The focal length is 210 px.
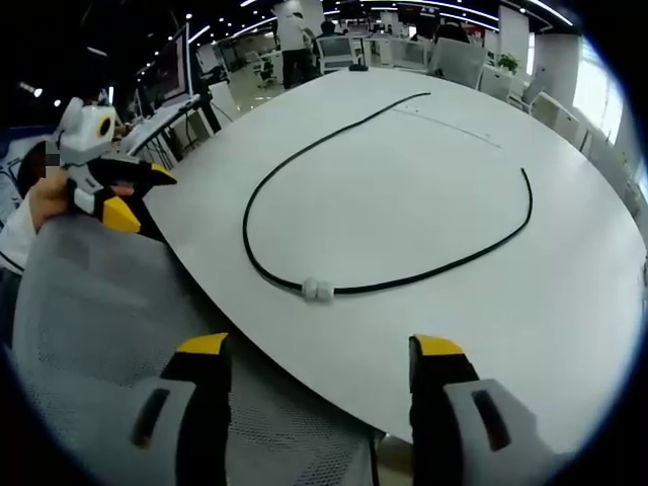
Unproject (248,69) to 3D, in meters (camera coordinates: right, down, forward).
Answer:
(-1.766, -4.152, 3.571)

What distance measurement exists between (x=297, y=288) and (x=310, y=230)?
80mm

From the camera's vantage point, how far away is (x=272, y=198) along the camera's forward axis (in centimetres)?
31.9

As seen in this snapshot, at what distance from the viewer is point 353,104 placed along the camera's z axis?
1.620 ft

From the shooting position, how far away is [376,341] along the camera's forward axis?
186 millimetres

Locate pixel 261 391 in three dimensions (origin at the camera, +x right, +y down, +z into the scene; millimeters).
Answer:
(-63, 152, 174)

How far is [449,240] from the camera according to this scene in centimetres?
23.2

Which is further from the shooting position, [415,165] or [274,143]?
[274,143]

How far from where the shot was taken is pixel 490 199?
0.830 feet

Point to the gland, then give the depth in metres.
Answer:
[316, 290], 0.217 metres

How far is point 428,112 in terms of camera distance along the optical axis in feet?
1.415

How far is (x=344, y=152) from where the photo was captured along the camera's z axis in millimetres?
361

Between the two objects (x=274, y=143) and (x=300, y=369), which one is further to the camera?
(x=274, y=143)

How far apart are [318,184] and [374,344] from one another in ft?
0.781

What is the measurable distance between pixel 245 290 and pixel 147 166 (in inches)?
9.09

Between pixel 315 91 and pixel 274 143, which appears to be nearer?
pixel 274 143

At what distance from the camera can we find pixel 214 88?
134.7 cm

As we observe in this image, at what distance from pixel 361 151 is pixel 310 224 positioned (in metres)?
0.183
